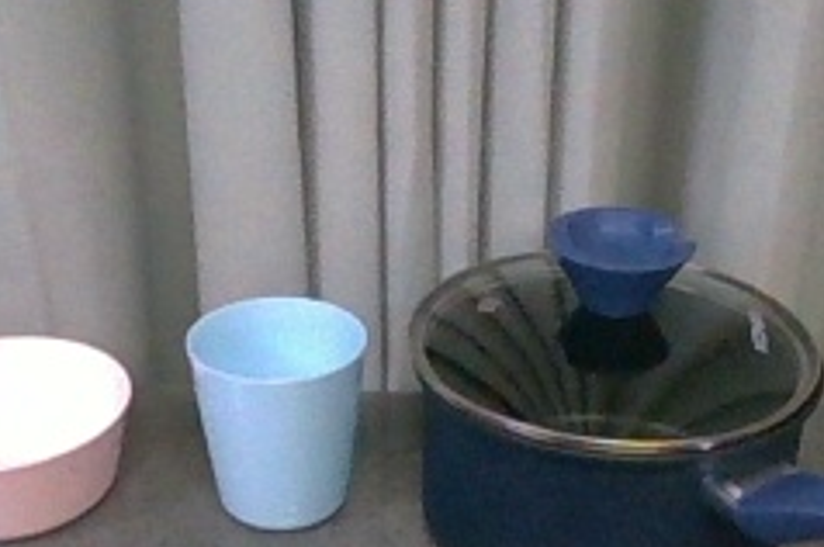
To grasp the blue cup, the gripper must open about 0.065 metres.
